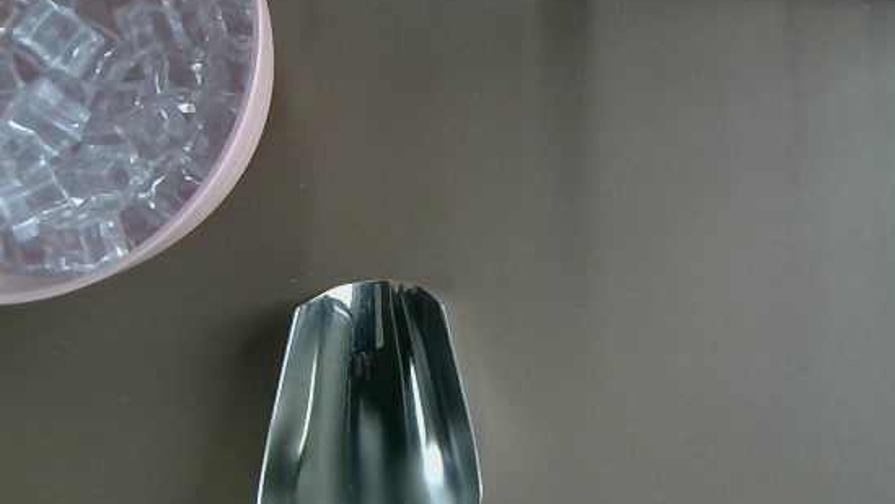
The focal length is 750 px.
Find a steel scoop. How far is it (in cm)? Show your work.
Location: (370, 485)
Opposite edges: (267, 443), (478, 476)
Size in pixels = √((478 − 267)² + (476 − 443)²) = 214 px
Physical size ≈ 9.4 cm
Distance = focal length × physical size / size in pixels = 750 × 9.4 / 214 = 32.9 cm
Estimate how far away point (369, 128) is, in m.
0.37
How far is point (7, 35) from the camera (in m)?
0.31
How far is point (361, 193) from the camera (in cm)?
36.7
